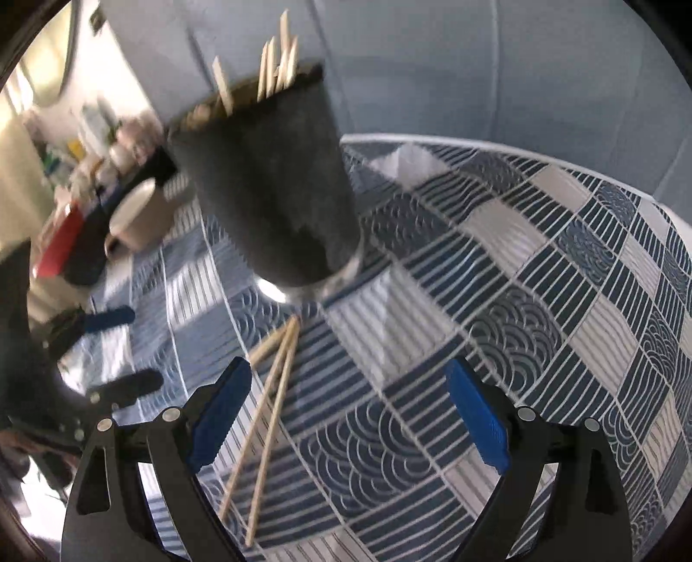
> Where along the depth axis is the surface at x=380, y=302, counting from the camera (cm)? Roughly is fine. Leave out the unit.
21
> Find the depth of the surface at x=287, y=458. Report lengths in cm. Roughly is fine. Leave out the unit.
16
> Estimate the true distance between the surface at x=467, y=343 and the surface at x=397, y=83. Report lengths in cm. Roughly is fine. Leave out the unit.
31
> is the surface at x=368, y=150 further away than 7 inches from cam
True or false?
true
